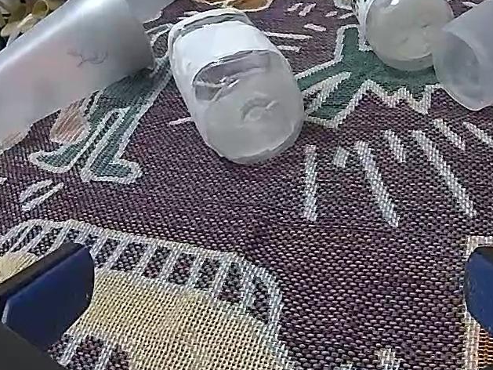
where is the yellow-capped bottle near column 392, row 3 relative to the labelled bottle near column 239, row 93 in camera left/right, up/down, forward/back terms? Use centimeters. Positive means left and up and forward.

[-9.9, 6.3, 6.8]

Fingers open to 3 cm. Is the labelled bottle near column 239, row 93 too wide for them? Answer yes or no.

yes

